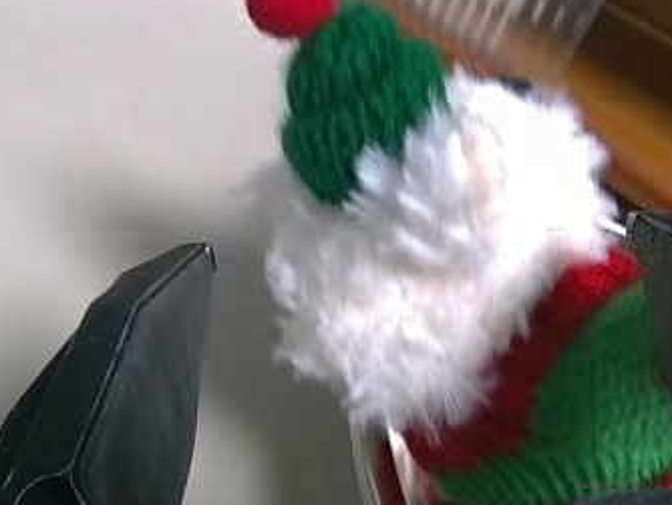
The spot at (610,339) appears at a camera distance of 11.5 centimeters.
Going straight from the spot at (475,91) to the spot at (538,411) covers 5.2 centimeters.
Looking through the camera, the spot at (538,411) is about 12.2 centimeters away.
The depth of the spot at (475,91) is 12.9 centimeters.
